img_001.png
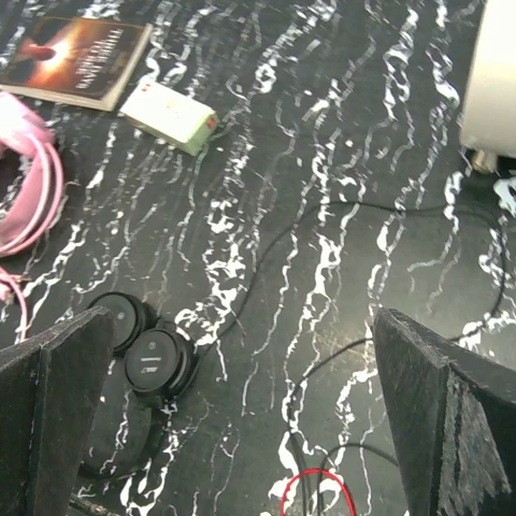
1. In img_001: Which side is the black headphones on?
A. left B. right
A.
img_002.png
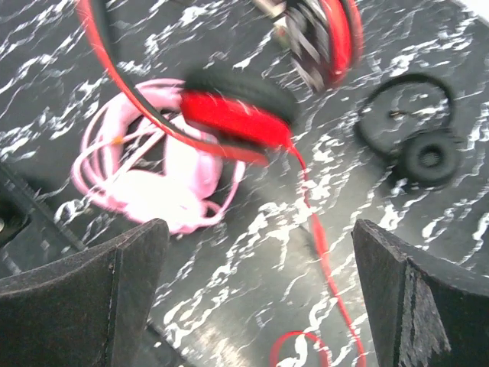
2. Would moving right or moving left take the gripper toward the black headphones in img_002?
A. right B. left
A.
